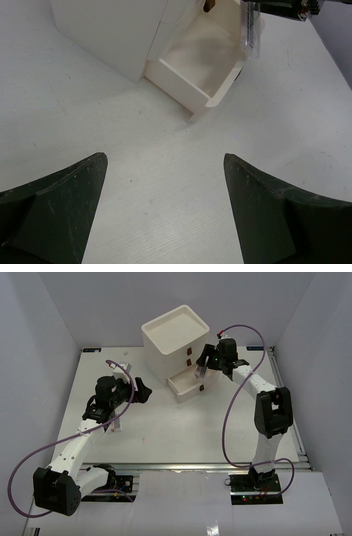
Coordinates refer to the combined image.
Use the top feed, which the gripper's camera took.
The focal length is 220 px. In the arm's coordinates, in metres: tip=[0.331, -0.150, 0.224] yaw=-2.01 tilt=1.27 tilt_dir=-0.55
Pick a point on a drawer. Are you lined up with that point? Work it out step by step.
Drawer: pixel (201, 52)
Where the gripper would land if lowered straight down: (123, 190)
Gap right in the image ≈ 0.139 m
Gap up in the image ≈ 0.293 m
Image right, in the arm's axes = (cos(yaw), sin(yaw)) = (cos(-2.01), sin(-2.01)) = (-0.425, -0.905)
Image up, in the arm's axes = (-sin(yaw), cos(yaw)) = (0.905, -0.425)
Move = gap right * image right + gap up * image up = 0.139 * (-0.425, -0.905) + 0.293 * (0.905, -0.425) = (0.206, -0.250) m
Target = tip + move = (0.331, -0.150) + (0.206, -0.250) = (0.537, -0.400) m
Length of the move = sqrt(0.206^2 + (-0.250)^2) = 0.324 m
Lined up (within 0.02 m)? 0.324 >= 0.02, so no
